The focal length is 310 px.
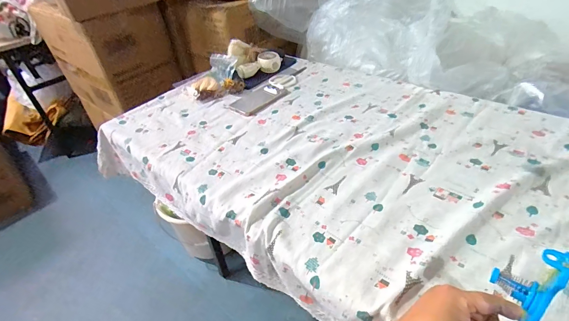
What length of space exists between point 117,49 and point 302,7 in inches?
29.77

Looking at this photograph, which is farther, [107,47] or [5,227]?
[5,227]

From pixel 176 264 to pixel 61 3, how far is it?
1137mm

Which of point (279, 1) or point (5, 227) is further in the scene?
point (5, 227)

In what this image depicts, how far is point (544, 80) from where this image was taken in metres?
0.714

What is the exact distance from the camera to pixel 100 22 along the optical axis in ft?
3.800

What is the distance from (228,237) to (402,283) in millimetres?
320

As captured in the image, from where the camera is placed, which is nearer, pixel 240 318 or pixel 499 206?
pixel 499 206

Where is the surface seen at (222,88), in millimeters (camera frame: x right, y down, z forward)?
(-175, -203, 881)

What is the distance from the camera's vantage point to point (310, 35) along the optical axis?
3.518 ft

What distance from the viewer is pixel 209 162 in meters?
0.644

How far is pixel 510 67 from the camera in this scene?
828mm

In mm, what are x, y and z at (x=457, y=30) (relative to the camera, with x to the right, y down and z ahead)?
(534, -402, 965)

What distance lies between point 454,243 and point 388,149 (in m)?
0.237

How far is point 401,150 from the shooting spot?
0.629 metres

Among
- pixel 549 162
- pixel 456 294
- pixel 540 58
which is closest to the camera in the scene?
pixel 456 294

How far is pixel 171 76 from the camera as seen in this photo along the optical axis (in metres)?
1.514

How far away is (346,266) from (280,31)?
1003mm

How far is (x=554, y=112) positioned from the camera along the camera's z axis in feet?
2.236

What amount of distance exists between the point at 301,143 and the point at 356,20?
517 mm

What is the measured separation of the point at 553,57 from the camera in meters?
0.776

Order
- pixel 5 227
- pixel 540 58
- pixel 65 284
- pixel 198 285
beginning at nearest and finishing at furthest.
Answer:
1. pixel 540 58
2. pixel 198 285
3. pixel 65 284
4. pixel 5 227

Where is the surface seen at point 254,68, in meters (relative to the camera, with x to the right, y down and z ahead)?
(-0.088, -0.274, 0.929)
